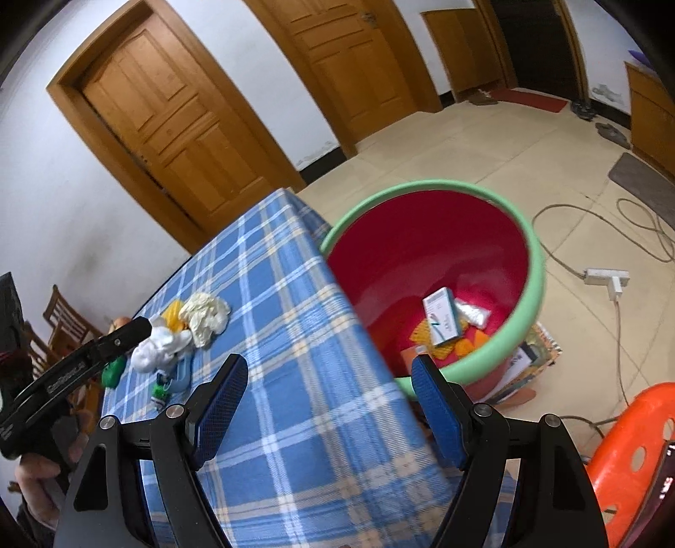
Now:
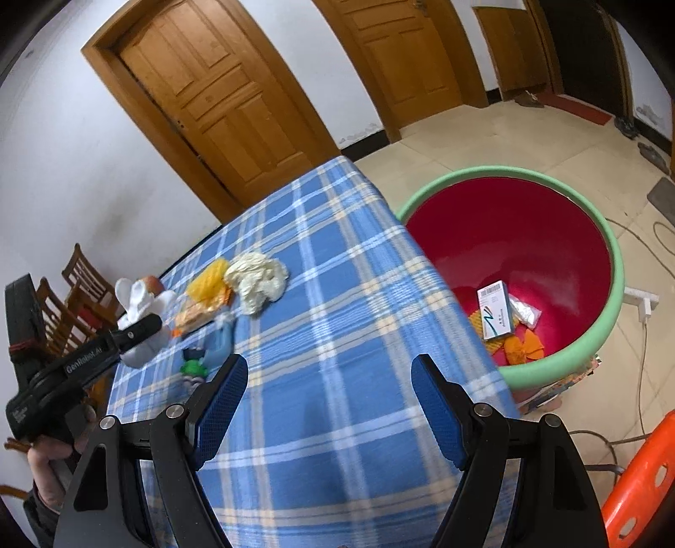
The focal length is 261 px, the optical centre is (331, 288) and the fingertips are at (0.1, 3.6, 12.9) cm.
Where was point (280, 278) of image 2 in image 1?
[222, 314]
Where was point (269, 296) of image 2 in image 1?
[215, 330]
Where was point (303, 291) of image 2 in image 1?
[241, 323]
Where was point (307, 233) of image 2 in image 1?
[246, 269]
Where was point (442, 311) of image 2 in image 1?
[344, 333]
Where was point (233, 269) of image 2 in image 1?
[183, 309]
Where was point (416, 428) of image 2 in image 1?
[322, 433]
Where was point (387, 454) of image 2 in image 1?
[302, 455]
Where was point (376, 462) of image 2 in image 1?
[294, 463]
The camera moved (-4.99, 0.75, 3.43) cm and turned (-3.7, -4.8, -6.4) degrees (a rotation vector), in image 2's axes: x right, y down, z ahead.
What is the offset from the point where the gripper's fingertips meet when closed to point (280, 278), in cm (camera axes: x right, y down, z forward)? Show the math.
Match in image 1: (222, 314)
Lens distortion: too large to triangulate
Depth by eye ≈ 24.5 cm
Right of the camera = (x - centre x) · depth / focal length = (280 - 331) · 24.5 / 261 = -4.8 cm
Down from the camera = (y - centre y) · depth / focal length = (278 - 288) · 24.5 / 261 = -0.9 cm
From the fingertips = (right, down, depth) - fingertips = (-4.8, -0.9, 24.5) - (0.1, 3.6, 12.9) = (-4.9, -4.5, 11.6) cm
Is that point where the fingertips would close? no
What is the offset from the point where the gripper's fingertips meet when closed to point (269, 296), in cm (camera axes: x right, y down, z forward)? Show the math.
Match in image 1: (215, 330)
Lens distortion: too large to triangulate
Depth by eye ≈ 23.9 cm
Right of the camera = (x - centre x) · depth / focal length = (269 - 331) · 23.9 / 261 = -5.7 cm
Down from the camera = (y - centre y) · depth / focal length = (296 - 288) · 23.9 / 261 = 0.7 cm
From the fingertips = (right, down, depth) - fingertips = (-5.7, 0.7, 23.9) - (0.1, 3.6, 12.9) = (-5.8, -2.9, 11.0) cm
Is that point where the fingertips would close? no
